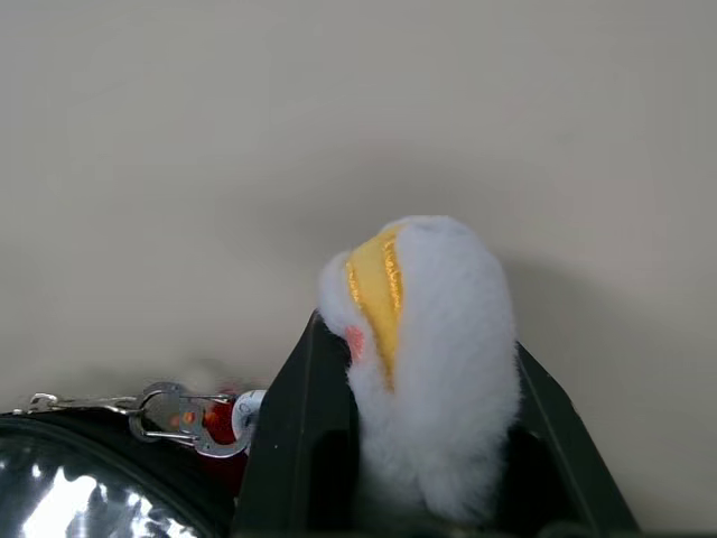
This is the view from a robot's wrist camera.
> Give a pixel on the plush charm, and its distance along the optical axis in centimeters.
430,359, 6.1 centimetres
